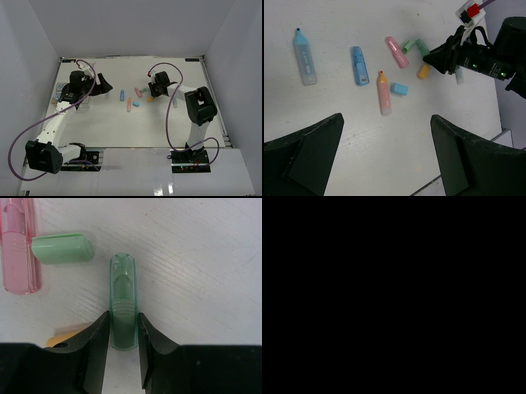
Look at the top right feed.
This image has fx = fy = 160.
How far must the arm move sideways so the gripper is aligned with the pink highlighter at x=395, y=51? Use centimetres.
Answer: 1.3 centimetres to the right
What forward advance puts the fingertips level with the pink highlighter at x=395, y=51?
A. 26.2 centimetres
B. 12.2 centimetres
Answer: A
